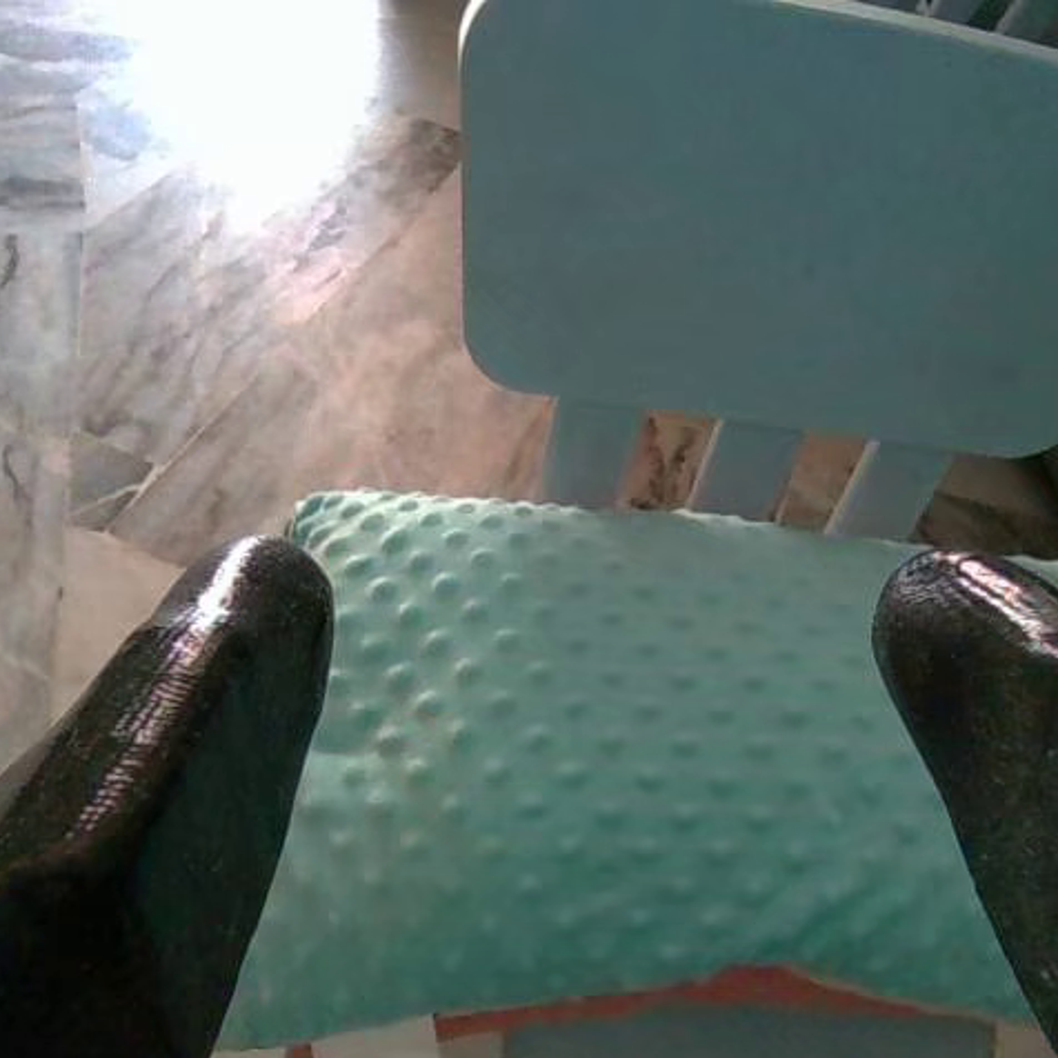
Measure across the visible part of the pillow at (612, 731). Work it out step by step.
True span ≈ 20.3 cm
Opposite edges: (604, 515), (623, 990)
Span in the image = √((623 - 604)² + (990 - 515)²) = 475 px
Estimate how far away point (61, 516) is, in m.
0.894
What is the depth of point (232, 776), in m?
0.073
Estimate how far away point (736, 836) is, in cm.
33.9
